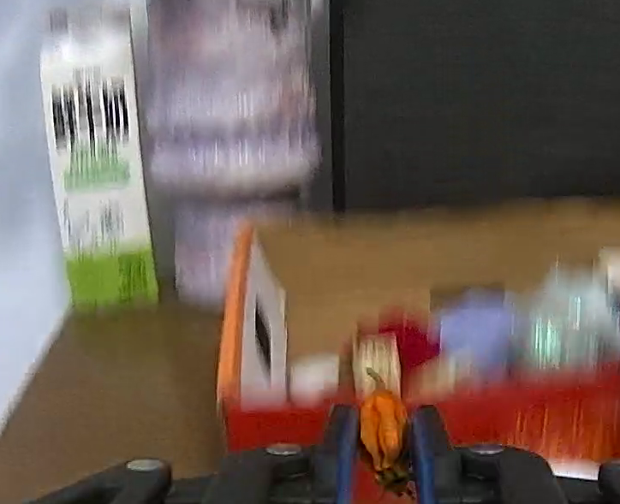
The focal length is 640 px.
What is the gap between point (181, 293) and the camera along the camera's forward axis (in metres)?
0.52

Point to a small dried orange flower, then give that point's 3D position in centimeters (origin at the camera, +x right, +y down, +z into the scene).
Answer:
(384, 438), at (1.6, 4.2, 13.9)

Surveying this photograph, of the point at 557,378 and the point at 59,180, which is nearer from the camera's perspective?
the point at 557,378

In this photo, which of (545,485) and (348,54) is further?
(348,54)

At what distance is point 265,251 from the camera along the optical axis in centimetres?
46.3

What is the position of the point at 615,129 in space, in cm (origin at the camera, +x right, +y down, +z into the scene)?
(23.7, -9.8, 45.5)

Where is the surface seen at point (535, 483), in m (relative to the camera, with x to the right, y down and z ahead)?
(0.033, 0.035, 0.087)

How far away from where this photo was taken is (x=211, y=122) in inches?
17.04

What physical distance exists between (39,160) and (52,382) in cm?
25.4

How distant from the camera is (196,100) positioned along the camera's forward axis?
43.1 cm

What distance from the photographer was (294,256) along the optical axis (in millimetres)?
465

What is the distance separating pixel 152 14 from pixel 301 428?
326 mm

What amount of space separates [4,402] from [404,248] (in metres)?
0.48

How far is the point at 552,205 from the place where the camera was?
18.69 inches

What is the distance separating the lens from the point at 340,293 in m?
0.48

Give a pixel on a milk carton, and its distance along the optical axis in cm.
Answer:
(98, 171), 46.9 cm

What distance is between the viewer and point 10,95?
21.48 inches

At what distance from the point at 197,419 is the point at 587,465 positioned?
0.21 meters

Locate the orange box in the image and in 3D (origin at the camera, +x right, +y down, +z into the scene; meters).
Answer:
[564, 419], at (0.108, 0.072, 0.252)

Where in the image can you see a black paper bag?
[496, 43]

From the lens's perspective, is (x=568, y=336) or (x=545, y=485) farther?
(x=568, y=336)
